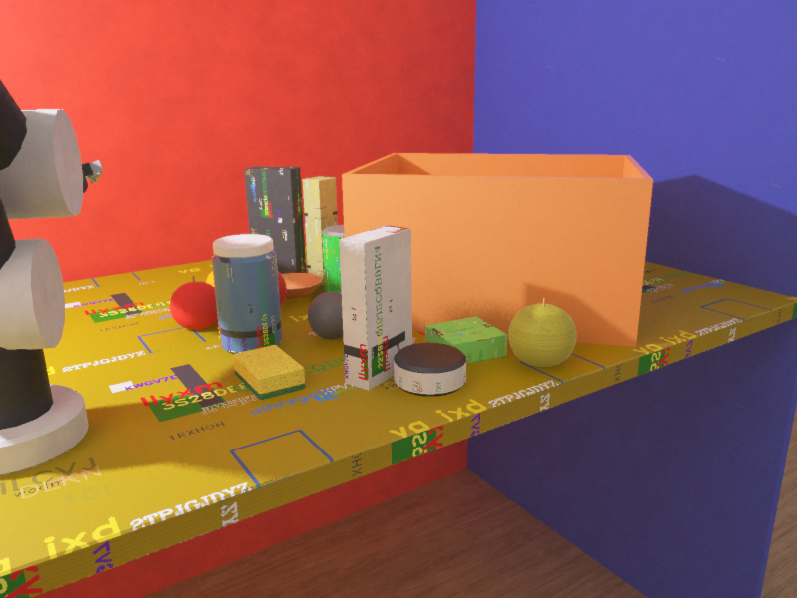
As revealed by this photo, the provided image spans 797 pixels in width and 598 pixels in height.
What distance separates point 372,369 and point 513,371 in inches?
7.01

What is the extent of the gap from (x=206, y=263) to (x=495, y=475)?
100.0 cm

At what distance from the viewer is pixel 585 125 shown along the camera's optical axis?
1.368 m

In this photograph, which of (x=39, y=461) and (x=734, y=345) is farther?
(x=734, y=345)

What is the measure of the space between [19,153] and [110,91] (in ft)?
2.200

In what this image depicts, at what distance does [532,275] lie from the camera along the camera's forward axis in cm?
88.8

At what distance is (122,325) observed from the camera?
0.993 meters

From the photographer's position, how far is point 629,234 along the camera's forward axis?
0.844m

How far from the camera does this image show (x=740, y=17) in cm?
106.9

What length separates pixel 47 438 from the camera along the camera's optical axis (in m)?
0.621

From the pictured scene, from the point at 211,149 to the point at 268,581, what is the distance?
3.163 ft

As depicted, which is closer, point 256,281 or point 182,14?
point 256,281

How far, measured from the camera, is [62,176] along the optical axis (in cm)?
62.2

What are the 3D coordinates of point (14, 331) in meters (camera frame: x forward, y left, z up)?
(0.588, 0.339, -0.029)

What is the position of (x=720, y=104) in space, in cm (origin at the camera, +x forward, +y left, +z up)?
(112.2, -54.3, 32.8)

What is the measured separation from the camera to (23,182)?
602 millimetres

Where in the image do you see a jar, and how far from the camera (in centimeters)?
(246, 292), 84.3 centimeters

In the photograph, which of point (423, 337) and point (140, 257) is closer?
point (423, 337)
